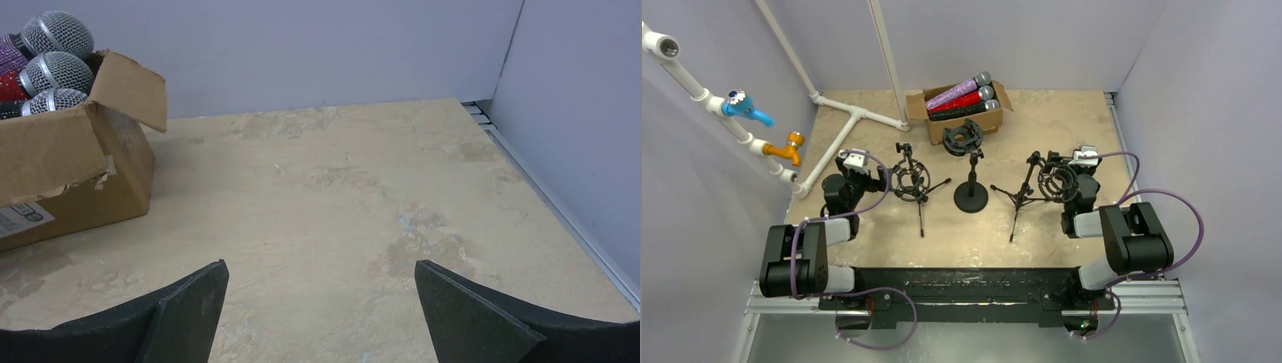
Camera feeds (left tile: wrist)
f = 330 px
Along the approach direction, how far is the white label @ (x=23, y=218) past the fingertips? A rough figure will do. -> 12 centimetres or so.
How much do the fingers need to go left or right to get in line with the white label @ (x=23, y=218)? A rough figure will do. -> Maybe 28 centimetres to the left.
